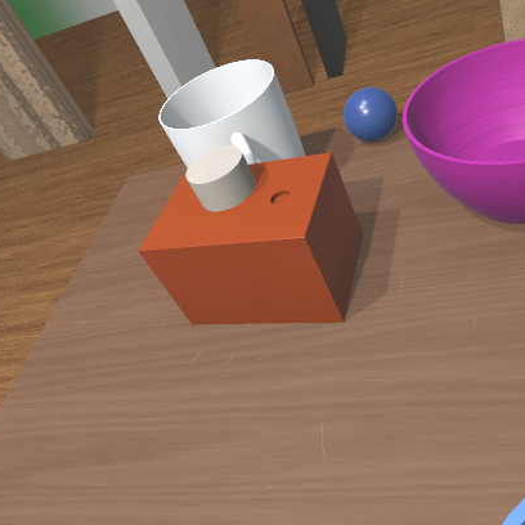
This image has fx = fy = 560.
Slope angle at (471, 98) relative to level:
71°
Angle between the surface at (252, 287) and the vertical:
0°
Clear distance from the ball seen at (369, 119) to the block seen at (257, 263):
9.4 centimetres
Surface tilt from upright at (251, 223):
90°
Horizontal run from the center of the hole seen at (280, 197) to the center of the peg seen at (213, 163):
4.0 centimetres
